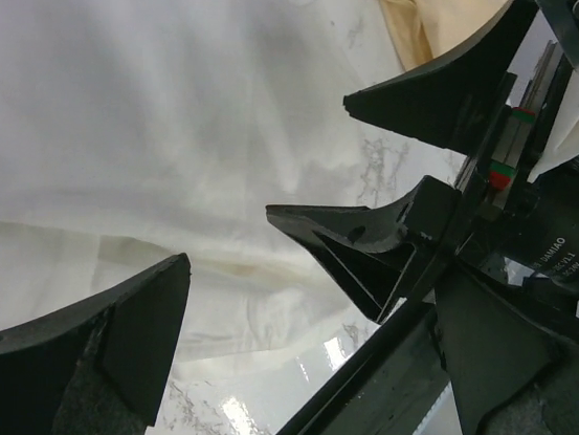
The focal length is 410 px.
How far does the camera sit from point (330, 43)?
14.75 inches

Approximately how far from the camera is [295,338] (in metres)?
0.262

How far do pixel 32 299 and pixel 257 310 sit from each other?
0.130m

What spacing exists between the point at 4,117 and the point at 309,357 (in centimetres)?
29.5

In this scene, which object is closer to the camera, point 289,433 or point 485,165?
point 485,165

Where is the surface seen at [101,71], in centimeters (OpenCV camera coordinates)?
(-11.8, -9.1, 26.0)

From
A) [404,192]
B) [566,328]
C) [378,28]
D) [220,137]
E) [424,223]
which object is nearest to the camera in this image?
[566,328]

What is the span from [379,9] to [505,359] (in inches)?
16.27

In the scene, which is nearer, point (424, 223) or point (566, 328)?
point (566, 328)

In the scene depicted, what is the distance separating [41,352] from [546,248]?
148 mm

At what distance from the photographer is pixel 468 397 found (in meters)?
0.105

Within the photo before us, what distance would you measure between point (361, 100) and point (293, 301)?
130mm

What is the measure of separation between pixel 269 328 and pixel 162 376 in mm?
131

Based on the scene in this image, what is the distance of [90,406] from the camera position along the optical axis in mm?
84

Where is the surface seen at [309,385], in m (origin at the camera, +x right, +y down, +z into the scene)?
(0.019, 0.155, 0.382)

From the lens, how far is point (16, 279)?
240 mm

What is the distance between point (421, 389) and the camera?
1.599 ft

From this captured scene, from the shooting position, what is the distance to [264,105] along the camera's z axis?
1.100 ft

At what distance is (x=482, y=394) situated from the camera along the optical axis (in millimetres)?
97

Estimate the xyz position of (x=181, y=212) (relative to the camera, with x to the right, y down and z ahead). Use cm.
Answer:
(-7.2, -0.4, 27.8)

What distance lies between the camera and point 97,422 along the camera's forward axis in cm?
8.7

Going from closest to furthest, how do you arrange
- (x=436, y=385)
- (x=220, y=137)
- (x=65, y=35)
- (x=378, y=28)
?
1. (x=65, y=35)
2. (x=220, y=137)
3. (x=378, y=28)
4. (x=436, y=385)
